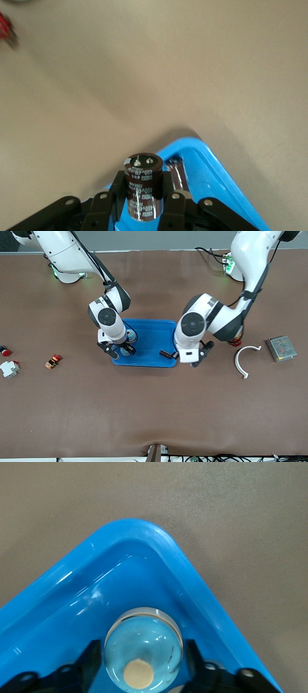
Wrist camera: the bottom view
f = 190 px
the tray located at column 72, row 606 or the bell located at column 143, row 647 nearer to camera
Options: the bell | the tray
the bell
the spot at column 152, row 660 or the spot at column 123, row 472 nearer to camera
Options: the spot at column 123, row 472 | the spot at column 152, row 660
the spot at column 152, row 660
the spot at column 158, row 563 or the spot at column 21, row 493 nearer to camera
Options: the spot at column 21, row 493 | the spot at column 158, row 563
the spot at column 158, row 563
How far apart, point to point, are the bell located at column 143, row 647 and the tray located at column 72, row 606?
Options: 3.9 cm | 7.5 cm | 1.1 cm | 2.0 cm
7.5 cm
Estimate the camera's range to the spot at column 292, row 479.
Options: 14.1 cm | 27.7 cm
14.1 cm
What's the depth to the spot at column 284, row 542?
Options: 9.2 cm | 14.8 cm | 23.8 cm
14.8 cm
